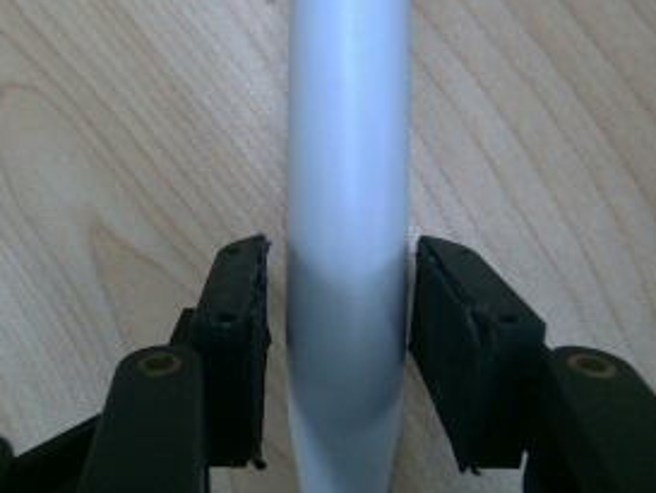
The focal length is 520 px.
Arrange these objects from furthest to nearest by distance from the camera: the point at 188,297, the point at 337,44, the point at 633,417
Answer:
the point at 188,297, the point at 337,44, the point at 633,417

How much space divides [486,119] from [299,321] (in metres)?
0.07

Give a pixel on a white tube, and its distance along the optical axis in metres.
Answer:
[349, 198], 0.087 metres

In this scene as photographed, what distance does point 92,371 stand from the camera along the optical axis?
11.7 cm

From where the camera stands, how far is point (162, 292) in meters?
0.12

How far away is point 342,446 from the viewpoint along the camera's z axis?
0.09 metres

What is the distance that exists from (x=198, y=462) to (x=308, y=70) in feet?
0.21

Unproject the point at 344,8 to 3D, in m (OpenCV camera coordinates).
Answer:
(0.003, -0.039, 0.087)

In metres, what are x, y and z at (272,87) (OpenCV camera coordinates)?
(-0.013, -0.037, 0.122)

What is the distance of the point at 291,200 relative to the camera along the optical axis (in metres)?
0.09

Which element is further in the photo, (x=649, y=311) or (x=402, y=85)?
(x=649, y=311)

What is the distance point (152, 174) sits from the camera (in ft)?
0.40

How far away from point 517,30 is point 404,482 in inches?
4.17

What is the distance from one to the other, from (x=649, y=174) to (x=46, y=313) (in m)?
0.14

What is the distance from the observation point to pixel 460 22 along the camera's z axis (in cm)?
12.4

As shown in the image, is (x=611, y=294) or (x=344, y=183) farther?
(x=611, y=294)

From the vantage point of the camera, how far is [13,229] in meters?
0.12

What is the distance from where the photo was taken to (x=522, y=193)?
4.74 inches
